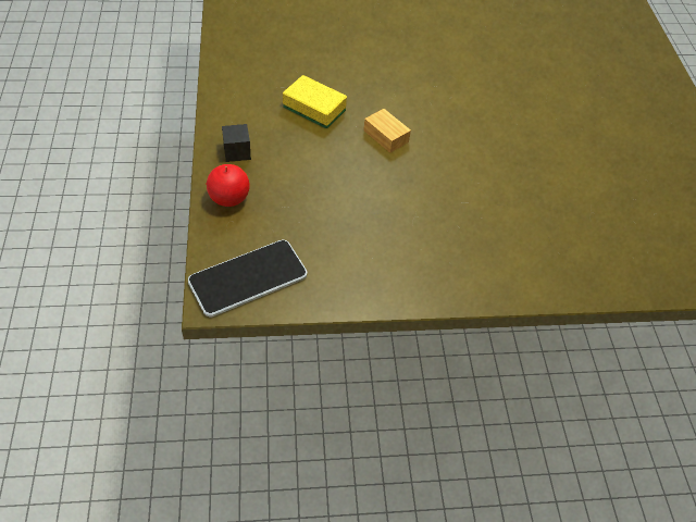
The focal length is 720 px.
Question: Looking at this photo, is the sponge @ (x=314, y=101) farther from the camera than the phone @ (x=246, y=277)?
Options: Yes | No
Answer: Yes

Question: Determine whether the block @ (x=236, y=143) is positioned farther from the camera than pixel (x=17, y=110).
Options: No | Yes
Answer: No

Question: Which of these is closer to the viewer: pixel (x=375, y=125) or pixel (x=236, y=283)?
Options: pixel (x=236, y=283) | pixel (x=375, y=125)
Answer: pixel (x=236, y=283)

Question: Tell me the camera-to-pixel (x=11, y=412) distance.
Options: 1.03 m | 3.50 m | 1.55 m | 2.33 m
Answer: 1.55 m

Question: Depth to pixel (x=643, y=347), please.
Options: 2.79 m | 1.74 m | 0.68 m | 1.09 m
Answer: 1.74 m

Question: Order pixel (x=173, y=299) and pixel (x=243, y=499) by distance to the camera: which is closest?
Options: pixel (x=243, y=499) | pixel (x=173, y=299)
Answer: pixel (x=243, y=499)

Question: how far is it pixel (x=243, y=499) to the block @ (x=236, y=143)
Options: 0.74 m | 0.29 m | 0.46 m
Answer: 0.74 m

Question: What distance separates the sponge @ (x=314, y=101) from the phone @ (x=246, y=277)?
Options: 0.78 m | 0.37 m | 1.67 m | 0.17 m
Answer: 0.37 m

